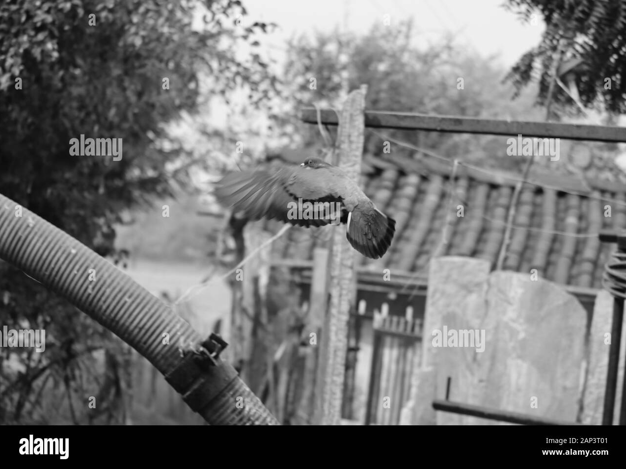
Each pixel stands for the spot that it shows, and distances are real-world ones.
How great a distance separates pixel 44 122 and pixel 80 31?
2.47 ft

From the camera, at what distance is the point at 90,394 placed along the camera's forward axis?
26.9 ft

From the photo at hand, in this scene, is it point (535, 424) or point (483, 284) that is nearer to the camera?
point (535, 424)

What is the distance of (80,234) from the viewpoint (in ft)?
23.0

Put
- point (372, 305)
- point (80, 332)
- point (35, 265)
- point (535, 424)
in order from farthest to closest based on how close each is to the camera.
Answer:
point (372, 305), point (80, 332), point (535, 424), point (35, 265)

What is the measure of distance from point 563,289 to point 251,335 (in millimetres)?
3897

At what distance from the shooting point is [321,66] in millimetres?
13648

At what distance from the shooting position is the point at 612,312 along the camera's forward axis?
469 cm

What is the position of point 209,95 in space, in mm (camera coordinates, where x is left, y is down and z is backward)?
(1256, -1681, -9767)

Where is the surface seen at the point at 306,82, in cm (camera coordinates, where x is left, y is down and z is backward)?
(11, -252, -1334)

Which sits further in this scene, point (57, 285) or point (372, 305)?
point (372, 305)

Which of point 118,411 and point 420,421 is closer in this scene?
point 420,421

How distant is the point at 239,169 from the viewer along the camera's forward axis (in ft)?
11.6

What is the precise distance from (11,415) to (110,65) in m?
3.17

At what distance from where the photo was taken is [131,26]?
6048 mm

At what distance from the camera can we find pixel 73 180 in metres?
6.67

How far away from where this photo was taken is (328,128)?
5.29 metres

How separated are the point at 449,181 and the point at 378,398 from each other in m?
3.11

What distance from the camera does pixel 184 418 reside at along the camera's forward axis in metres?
11.0

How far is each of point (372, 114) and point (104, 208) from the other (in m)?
3.47

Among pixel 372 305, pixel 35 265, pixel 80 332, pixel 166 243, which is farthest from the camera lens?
pixel 166 243

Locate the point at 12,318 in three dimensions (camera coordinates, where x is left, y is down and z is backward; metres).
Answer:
(2.42, 0.68, -6.48)

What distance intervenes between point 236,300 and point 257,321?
0.37 metres
